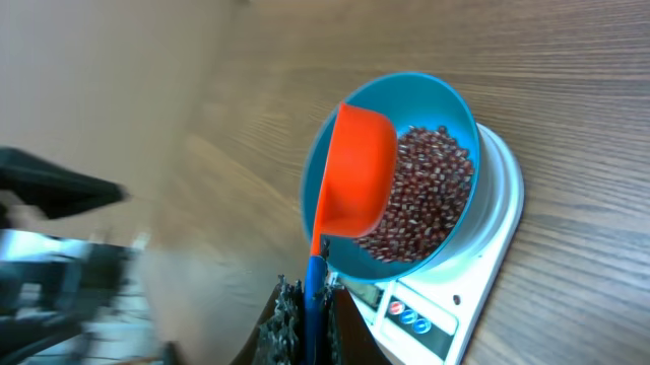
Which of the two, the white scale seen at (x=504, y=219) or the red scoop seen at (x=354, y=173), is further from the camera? The white scale
